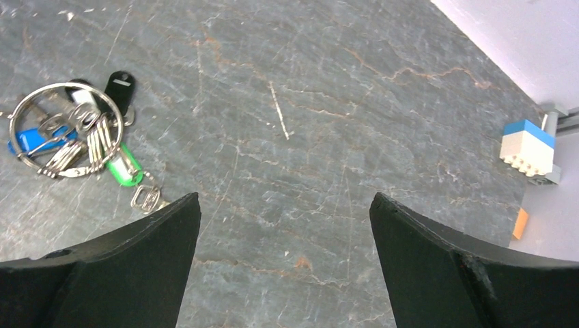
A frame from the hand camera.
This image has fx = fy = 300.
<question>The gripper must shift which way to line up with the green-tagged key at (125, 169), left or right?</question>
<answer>left</answer>
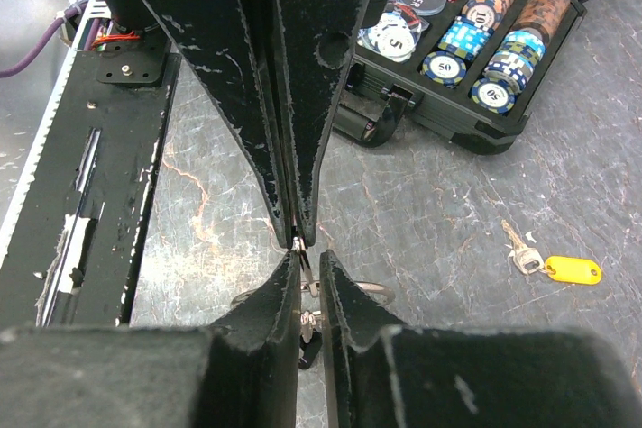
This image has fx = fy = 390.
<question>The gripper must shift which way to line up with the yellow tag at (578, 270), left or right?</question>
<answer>right</answer>
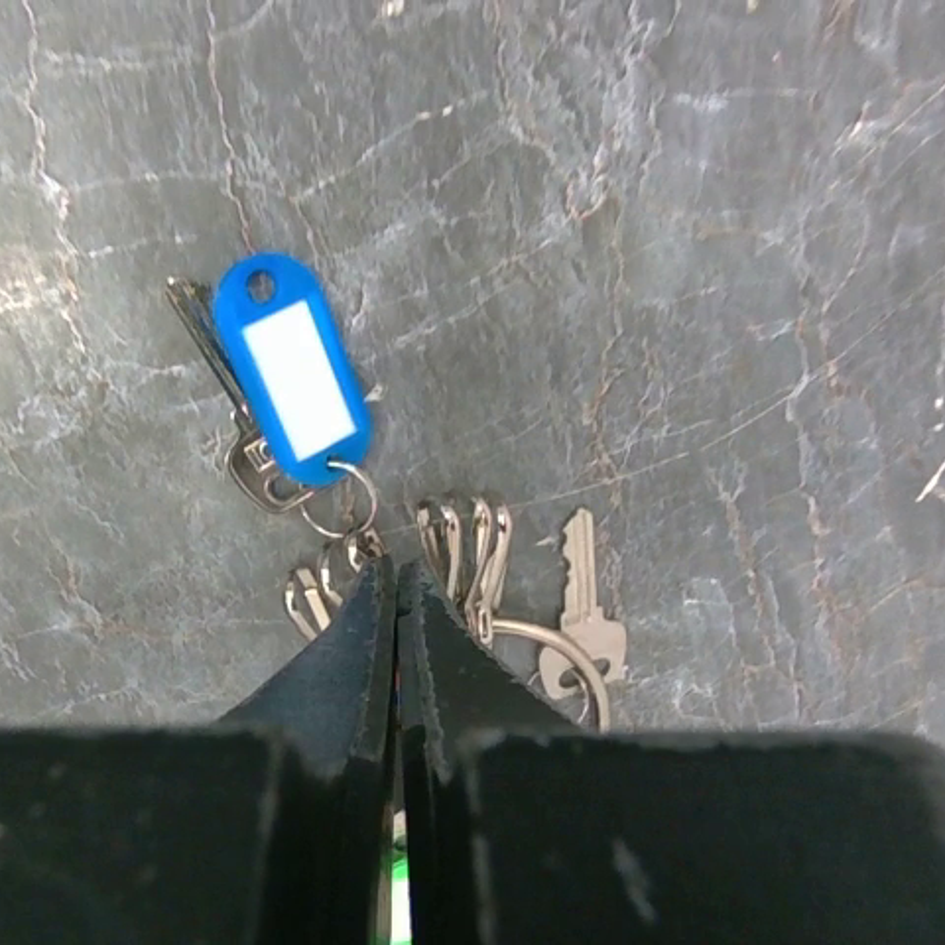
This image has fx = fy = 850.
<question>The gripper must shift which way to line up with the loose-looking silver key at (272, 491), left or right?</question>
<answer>left</answer>
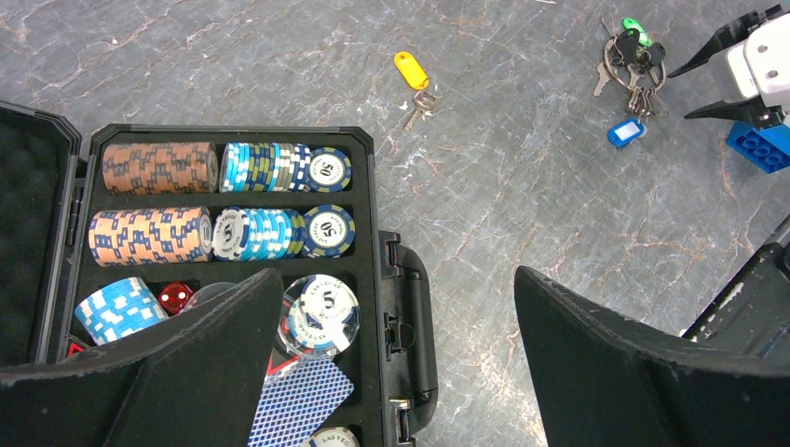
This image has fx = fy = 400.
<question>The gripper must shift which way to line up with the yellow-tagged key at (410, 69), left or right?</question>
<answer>right</answer>
